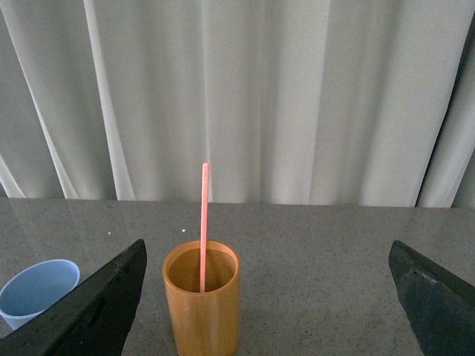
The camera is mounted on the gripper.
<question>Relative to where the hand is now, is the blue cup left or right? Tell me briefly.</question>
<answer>left</answer>
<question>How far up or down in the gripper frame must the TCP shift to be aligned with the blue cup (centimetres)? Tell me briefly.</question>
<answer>21.4 centimetres down.</answer>
